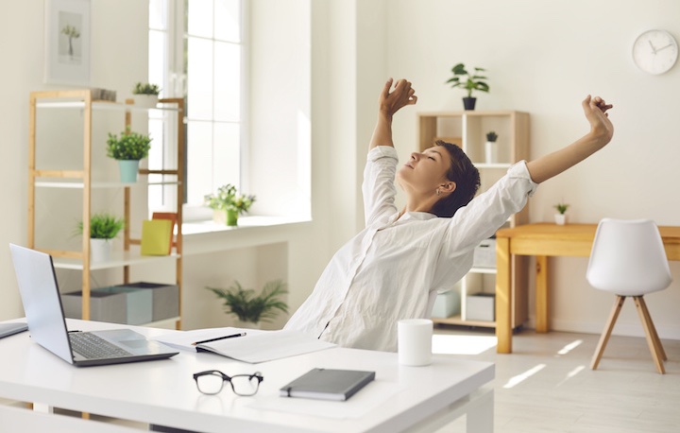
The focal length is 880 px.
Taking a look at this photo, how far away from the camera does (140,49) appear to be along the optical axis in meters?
4.60

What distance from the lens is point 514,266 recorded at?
589cm

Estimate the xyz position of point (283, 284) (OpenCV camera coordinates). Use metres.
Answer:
(-0.37, 0.45, 5.87)

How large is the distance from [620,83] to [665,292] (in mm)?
1401

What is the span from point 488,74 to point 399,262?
13.5 ft

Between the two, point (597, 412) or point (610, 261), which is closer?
point (597, 412)

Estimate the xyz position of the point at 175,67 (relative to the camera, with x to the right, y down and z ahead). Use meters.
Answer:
(-1.00, -0.90, 5.34)

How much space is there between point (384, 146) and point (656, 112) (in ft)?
11.6

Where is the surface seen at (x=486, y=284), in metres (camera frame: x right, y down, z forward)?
(1.05, 0.48, 6.33)

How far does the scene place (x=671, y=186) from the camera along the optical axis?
18.7 ft

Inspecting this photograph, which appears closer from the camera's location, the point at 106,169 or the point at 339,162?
the point at 106,169

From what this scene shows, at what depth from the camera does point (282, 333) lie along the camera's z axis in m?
2.17

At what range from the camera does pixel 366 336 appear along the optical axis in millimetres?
2283

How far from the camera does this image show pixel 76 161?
4246 mm

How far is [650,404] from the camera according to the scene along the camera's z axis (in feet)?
13.6

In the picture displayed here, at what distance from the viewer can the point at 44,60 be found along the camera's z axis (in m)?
4.08

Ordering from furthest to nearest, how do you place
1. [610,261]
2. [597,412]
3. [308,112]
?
[308,112] → [610,261] → [597,412]

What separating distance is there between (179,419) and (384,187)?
138cm

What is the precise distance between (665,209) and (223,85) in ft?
9.88

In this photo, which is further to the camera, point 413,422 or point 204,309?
point 204,309

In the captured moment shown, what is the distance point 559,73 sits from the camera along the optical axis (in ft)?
19.7

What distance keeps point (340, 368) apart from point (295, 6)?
4612mm

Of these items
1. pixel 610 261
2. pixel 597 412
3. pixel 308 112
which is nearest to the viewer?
pixel 597 412
